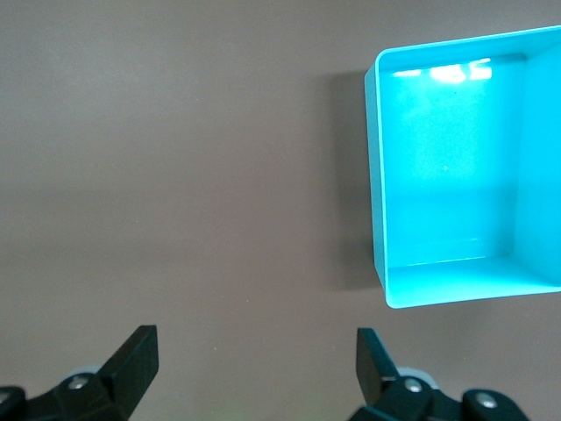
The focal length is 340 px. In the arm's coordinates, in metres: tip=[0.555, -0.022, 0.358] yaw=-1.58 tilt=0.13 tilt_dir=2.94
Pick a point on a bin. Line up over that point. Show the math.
Bin: pixel (379, 194)
Going straight down, the gripper lands at: (278, 194)
Error right in the image ≈ 0.132 m
Error up in the image ≈ 0.013 m
Image right, in the arm's axes = (cos(yaw), sin(yaw)) = (cos(-1.58), sin(-1.58)) = (-0.009, -1.000)
Image up, in the arm's axes = (-sin(yaw), cos(yaw)) = (1.000, -0.009)
Move = error right × image right + error up × image up = 0.132 × (-0.009, -1.000) + 0.013 × (1.000, -0.009) = (0.012, -0.132) m
New position = tip + move = (0.555, -0.022) + (0.012, -0.132) = (0.567, -0.154) m
Distance to move = √(0.012² + (-0.132)²) = 0.133 m
Lined up to begin with (within 0.02 m)? 0.133 ≥ 0.02, so no
